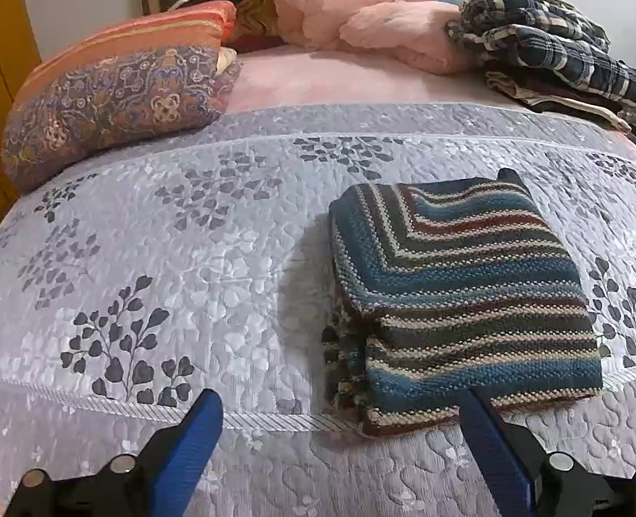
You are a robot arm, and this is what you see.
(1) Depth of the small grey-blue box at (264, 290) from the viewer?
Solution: There isn't a small grey-blue box in this view.
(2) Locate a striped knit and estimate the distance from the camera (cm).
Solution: (461, 301), 28.2 cm
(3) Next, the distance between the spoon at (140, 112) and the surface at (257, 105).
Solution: This photo doesn't show any spoon.
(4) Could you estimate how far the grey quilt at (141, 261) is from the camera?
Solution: It's roughly 43.1 cm from the lens.
